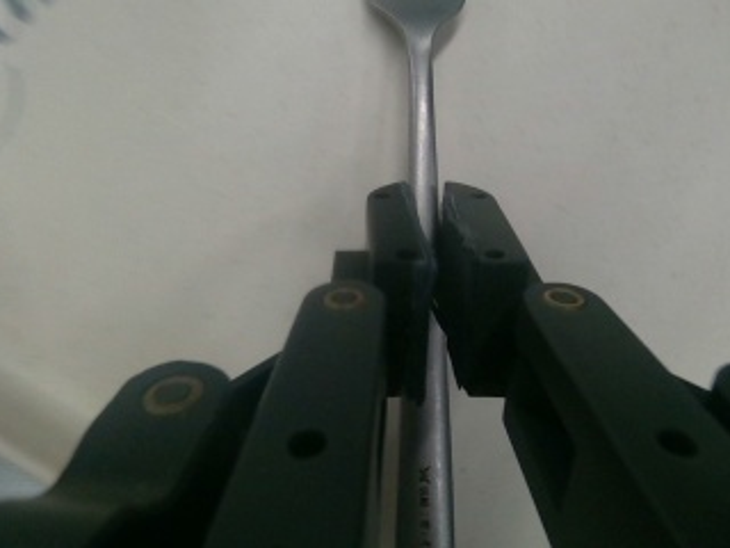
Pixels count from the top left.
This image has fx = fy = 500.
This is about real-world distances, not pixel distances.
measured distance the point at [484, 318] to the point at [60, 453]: 9 centimetres
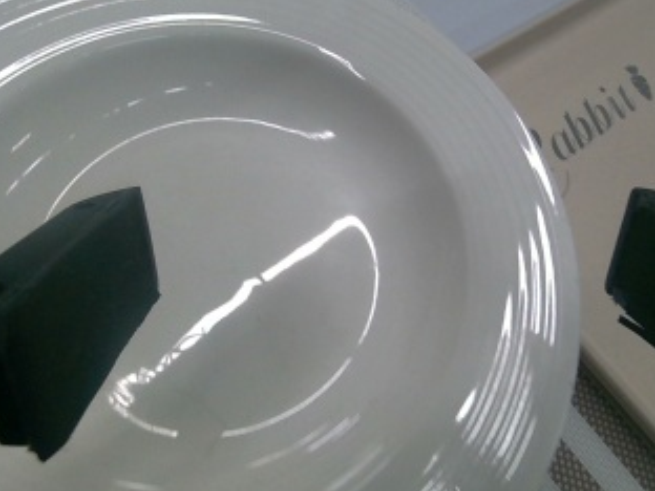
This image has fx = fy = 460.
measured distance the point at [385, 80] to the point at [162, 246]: 9 centimetres
